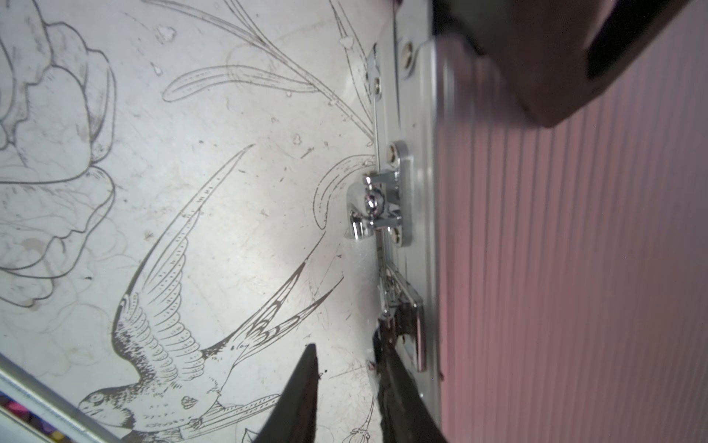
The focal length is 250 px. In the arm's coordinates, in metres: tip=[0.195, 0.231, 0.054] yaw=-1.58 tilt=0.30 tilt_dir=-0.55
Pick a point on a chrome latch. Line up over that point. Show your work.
Chrome latch: pixel (412, 325)
Spot straight below the gripper: (335, 294)
Gap right in the image ≈ 0.026 m
Gap up in the image ≈ 0.010 m (as if seen from straight overhead; perspective puts the point's pixel below the landing spot)
Image right, in the arm's axes = (cos(yaw), sin(yaw)) = (cos(-1.58), sin(-1.58)) = (-0.009, -1.000)
Image up, in the arm's axes = (-sin(yaw), cos(yaw)) = (1.000, -0.009)
Move = gap right × image right + gap up × image up = 0.026 × (-0.009, -1.000) + 0.010 × (1.000, -0.009) = (0.010, -0.026) m
Target = tip + move = (0.195, 0.231) + (0.010, -0.026) = (0.205, 0.205) m
Length of the move = √(0.010² + (-0.026)²) = 0.028 m
Lined up to begin with (within 0.02 m)? 0.028 ≥ 0.02, so no
